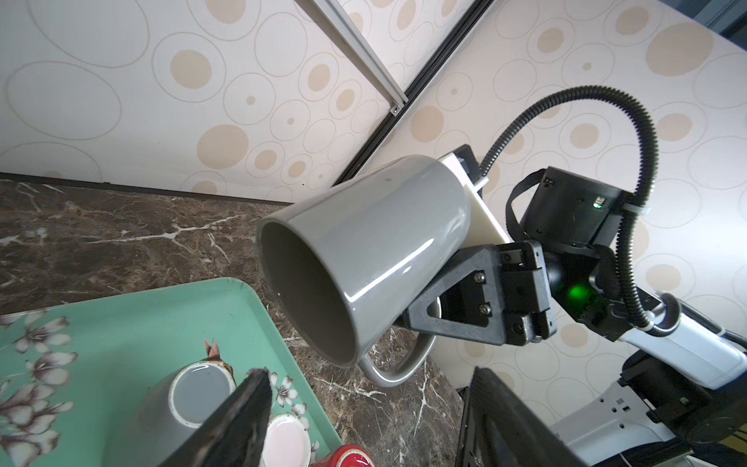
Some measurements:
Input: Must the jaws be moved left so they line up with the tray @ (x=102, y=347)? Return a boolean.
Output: True
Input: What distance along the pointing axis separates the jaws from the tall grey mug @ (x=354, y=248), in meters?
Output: Around 0.03m to go.
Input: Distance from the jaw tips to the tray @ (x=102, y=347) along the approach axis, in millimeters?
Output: About 135mm along the axis.
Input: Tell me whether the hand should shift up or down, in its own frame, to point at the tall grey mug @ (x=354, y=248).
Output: It's up in the gripper's frame.
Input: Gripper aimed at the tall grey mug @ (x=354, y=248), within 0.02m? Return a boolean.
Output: False
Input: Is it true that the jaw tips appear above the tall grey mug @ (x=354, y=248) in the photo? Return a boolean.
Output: False.
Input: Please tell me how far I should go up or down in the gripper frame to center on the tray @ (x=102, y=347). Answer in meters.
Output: The gripper should go 0.14m down.
